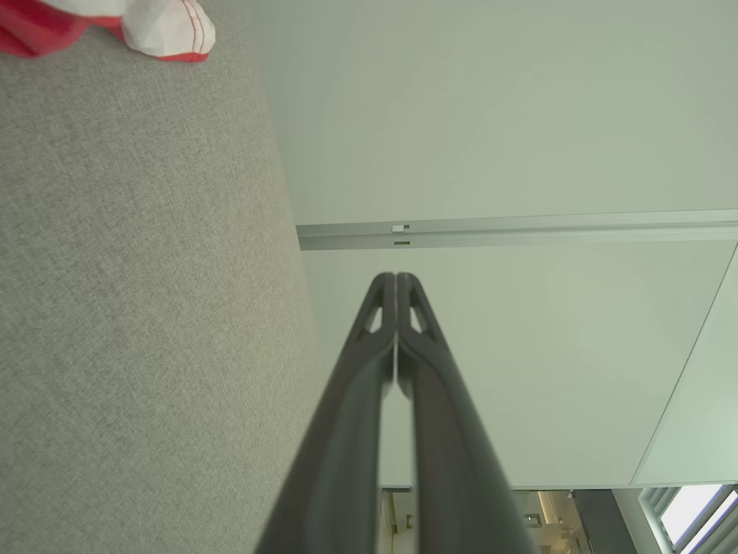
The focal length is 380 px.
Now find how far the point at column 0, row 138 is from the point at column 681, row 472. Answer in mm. 1738 millimetres
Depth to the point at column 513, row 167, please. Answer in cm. 71.0 centimetres
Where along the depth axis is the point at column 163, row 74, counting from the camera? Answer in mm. 215 millimetres
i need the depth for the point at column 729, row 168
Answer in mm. 662 millimetres
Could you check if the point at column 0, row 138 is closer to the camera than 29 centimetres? yes
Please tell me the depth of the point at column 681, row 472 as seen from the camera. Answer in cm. 118.9 centimetres
